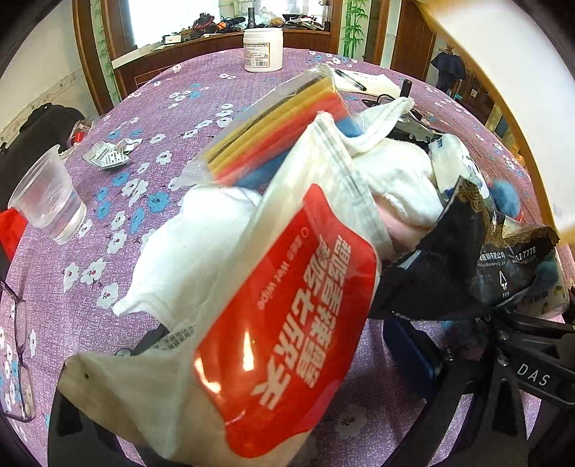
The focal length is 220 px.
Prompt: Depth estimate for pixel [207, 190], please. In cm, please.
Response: 12.7

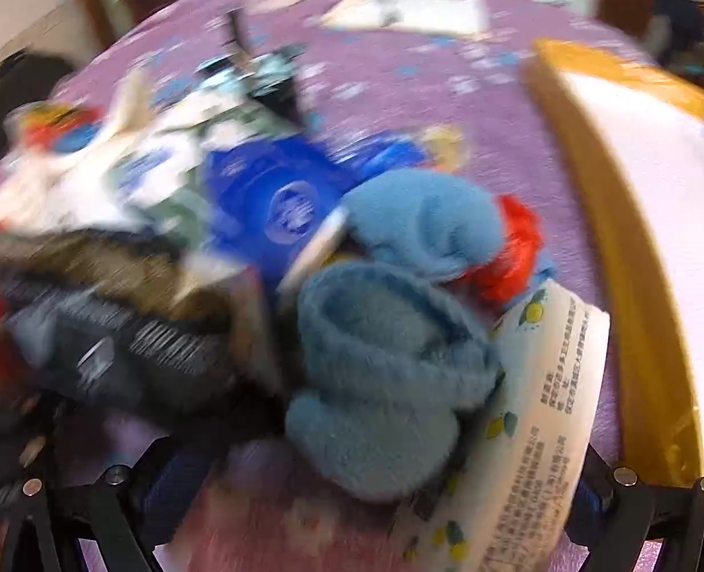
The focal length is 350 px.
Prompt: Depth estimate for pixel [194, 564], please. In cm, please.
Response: 8.5

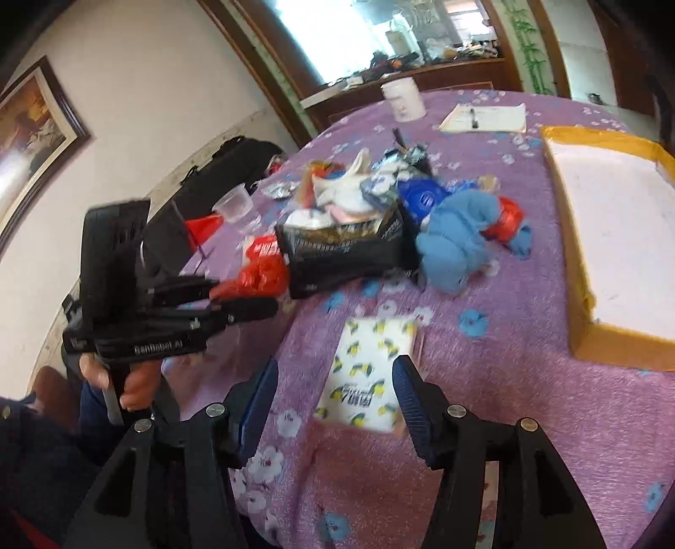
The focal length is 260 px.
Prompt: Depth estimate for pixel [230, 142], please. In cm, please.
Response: 140.6

